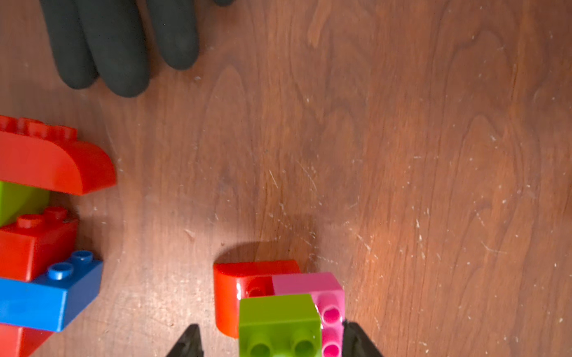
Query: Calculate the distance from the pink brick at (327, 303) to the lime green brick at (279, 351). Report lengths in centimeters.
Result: About 3.5 centimetres.
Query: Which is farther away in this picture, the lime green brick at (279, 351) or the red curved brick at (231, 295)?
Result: The red curved brick.
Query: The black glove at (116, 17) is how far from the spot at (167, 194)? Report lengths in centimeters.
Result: About 8.0 centimetres.
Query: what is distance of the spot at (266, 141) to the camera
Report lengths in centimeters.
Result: About 15.6 centimetres.
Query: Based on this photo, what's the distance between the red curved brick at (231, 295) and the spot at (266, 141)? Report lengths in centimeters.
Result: About 7.8 centimetres.
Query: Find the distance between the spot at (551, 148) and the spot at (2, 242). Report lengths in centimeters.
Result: About 30.5 centimetres.
